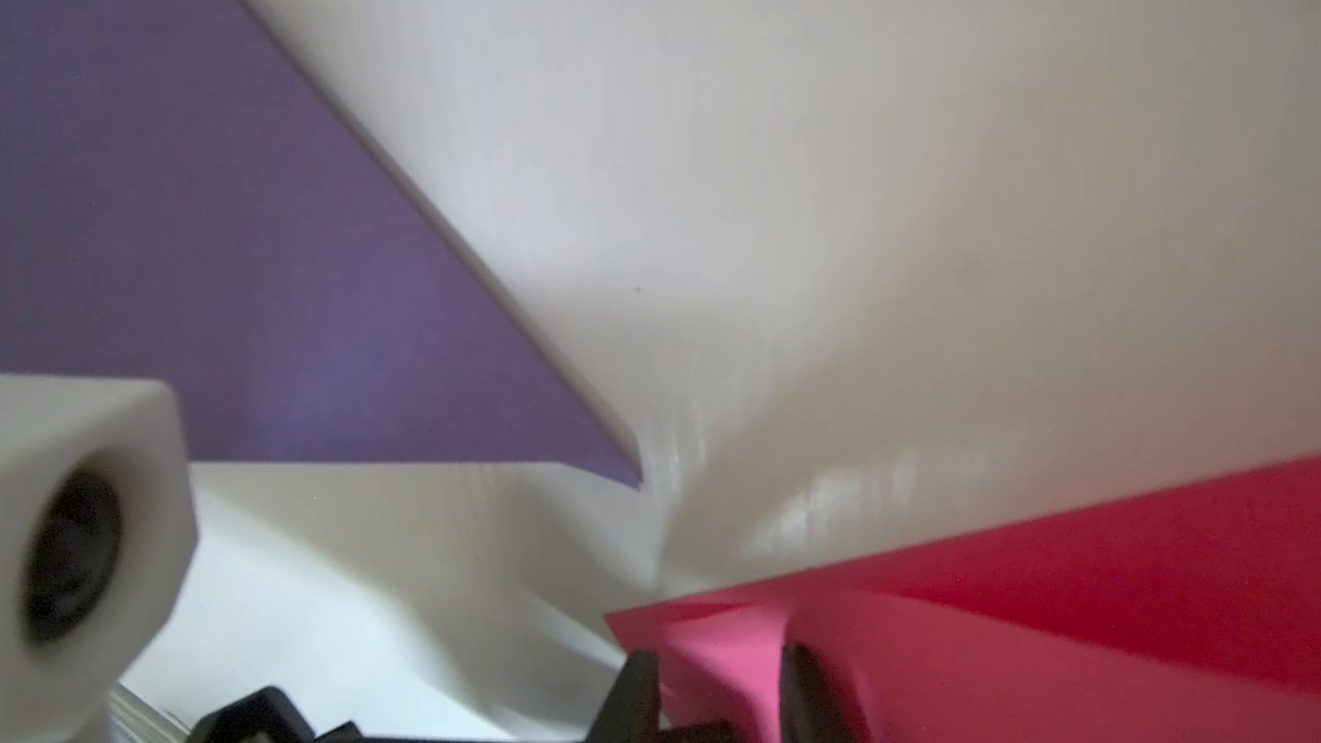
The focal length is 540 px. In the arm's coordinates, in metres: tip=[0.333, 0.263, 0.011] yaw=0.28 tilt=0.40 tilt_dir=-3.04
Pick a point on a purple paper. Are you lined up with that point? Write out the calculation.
Purple paper: at (176, 229)
Spot straight below the gripper: (723, 661)
Offset right in the picture: about -0.110 m
Offset up in the picture: about 0.068 m
Picture right, in the arm's axes = (cos(yaw), sin(yaw)) = (cos(0.28), sin(0.28)) = (0.961, 0.276)
Picture up, in the arm's axes = (-sin(yaw), cos(yaw)) = (-0.276, 0.961)
Move = offset right * picture right + offset up * picture up = -0.110 * (0.961, 0.276) + 0.068 * (-0.276, 0.961) = (-0.124, 0.035) m
New position = tip + move = (0.333, 0.263) + (-0.124, 0.035) = (0.209, 0.298) m
Length of the move = sqrt((-0.124)^2 + 0.035^2) = 0.129 m
Lined up (within 0.02 m)? 0.129 >= 0.02, so no
